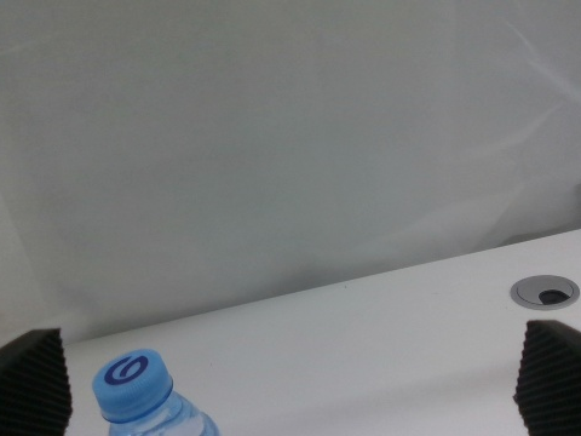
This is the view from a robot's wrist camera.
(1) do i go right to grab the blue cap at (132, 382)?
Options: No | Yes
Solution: No
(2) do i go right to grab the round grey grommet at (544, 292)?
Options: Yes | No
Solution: Yes
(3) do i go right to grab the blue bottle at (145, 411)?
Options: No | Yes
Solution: No
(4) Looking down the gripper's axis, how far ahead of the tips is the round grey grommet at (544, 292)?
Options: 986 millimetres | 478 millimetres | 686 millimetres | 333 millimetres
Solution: 333 millimetres
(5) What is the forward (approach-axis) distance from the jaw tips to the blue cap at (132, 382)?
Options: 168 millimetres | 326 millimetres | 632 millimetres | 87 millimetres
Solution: 87 millimetres
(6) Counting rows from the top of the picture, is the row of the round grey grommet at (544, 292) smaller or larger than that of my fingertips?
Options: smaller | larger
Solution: smaller
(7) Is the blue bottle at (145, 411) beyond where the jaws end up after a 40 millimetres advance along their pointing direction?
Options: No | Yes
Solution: Yes
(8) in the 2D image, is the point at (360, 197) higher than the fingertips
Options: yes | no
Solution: yes
